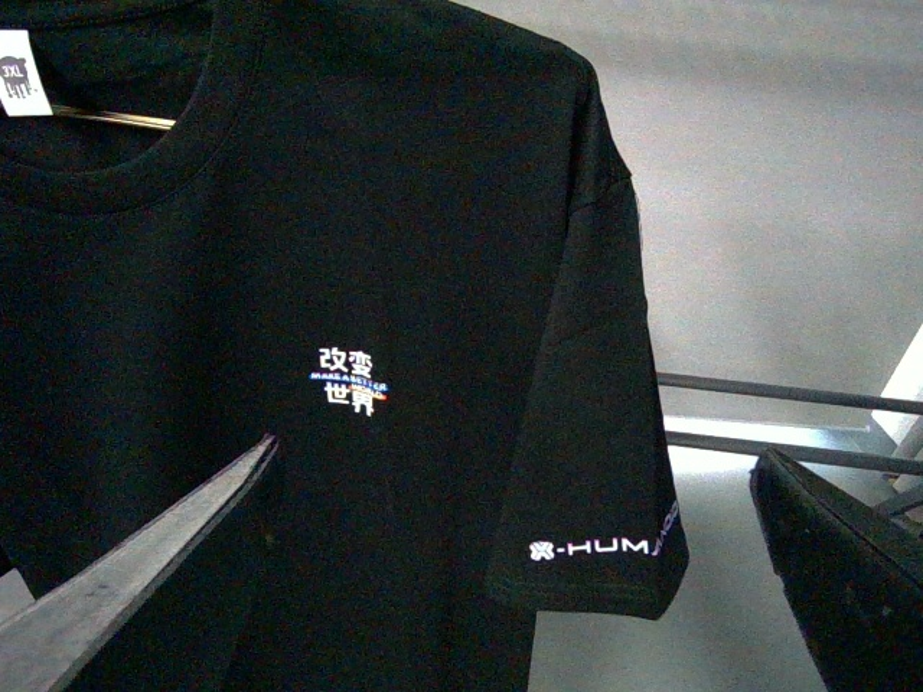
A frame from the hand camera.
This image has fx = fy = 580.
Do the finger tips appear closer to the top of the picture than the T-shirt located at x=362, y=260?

no

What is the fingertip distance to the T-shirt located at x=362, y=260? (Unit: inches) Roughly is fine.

8 inches

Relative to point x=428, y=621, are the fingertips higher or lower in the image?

higher

